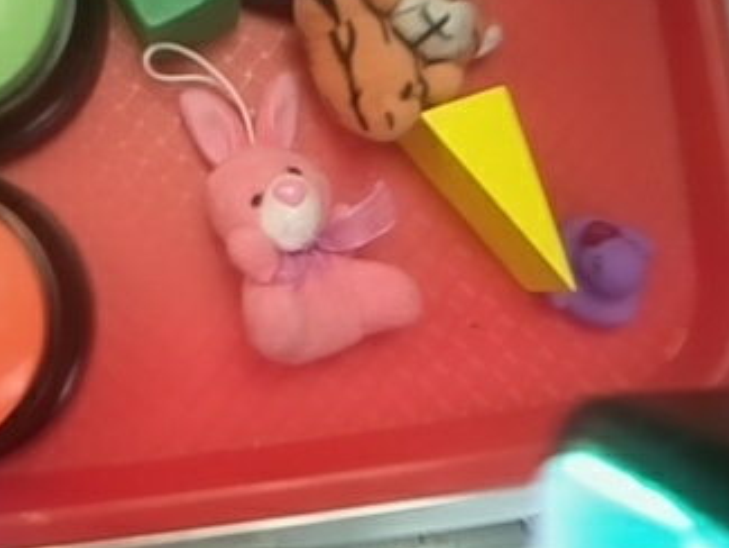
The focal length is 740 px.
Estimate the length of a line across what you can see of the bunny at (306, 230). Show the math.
Actual span ≈ 7.7 cm
Opposite edges: (262, 95), (345, 347)
Span in the image = sqrt((345 - 262)^2 + (347 - 95)^2) = 265 px
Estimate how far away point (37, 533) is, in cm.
20.9
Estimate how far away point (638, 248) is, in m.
0.21
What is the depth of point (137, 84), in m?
0.23
